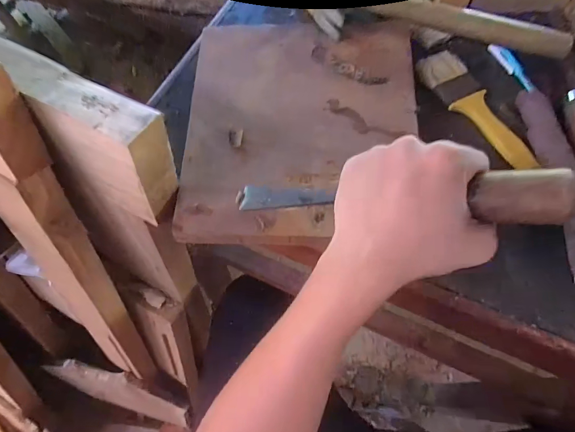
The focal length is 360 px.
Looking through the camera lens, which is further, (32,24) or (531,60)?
(32,24)

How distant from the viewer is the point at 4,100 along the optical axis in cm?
24.3

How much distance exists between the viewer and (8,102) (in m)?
0.246

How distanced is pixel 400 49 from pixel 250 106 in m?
0.175

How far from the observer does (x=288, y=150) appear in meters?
0.335

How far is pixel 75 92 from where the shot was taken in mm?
253

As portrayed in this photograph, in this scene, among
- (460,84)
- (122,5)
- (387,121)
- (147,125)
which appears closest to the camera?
(147,125)

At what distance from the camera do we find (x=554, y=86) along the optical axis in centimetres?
38.6

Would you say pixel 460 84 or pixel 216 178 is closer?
pixel 216 178

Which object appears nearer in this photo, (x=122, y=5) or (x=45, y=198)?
(x=45, y=198)

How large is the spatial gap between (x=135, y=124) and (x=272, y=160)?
0.127 metres

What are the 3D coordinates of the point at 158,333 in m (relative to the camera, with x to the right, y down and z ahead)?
(-0.209, 0.189, 0.562)

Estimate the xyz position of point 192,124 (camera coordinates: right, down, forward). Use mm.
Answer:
(-94, -90, 344)

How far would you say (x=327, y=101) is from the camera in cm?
36.1

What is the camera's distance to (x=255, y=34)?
1.301 ft

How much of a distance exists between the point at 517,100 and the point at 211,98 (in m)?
0.314

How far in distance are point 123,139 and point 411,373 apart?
908mm

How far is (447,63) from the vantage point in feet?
1.302

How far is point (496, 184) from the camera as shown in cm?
21.6

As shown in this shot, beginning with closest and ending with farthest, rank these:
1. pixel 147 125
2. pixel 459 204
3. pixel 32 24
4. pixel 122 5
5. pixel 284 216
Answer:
1. pixel 459 204
2. pixel 147 125
3. pixel 284 216
4. pixel 122 5
5. pixel 32 24

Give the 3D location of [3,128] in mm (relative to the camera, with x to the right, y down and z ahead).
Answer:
(-210, -64, 251)

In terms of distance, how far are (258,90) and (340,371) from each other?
792 mm

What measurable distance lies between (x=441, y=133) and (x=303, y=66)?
160mm
